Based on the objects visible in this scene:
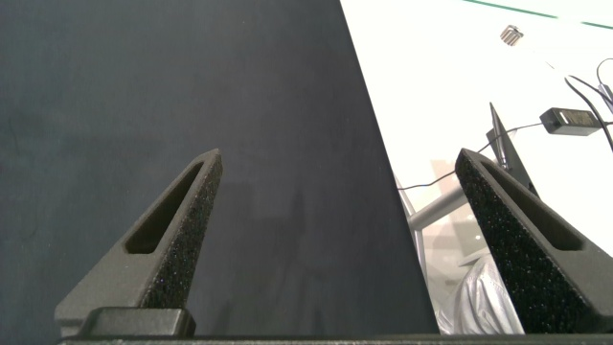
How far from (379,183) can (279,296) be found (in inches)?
8.38

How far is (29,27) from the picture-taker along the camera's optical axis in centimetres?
43.7

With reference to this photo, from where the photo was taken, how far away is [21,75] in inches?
15.76

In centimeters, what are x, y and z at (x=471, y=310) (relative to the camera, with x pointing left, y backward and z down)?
(-44.0, -84.5, 37.8)

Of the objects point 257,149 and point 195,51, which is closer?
point 257,149

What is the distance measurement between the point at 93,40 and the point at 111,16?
59 millimetres

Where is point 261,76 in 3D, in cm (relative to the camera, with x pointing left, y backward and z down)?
(7.9, -50.1, -15.6)

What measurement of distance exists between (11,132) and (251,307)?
0.347 meters

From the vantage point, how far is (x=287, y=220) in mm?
395

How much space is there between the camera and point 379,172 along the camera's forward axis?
465mm

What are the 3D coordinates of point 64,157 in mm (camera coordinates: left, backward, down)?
(291, -364, -18)

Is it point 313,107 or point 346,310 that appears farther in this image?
point 313,107

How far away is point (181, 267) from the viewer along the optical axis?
8.7cm

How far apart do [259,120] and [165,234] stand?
38.8cm

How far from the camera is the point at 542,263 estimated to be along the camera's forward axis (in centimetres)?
7.7

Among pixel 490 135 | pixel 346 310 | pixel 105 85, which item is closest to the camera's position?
pixel 346 310

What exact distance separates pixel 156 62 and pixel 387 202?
0.398 meters

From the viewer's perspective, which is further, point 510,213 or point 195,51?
point 195,51

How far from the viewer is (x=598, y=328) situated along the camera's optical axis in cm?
6.5

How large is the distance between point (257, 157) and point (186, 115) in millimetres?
116

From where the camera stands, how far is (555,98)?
2.369ft

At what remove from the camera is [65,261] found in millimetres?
316

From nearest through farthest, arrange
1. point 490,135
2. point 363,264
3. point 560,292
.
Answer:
point 560,292
point 363,264
point 490,135
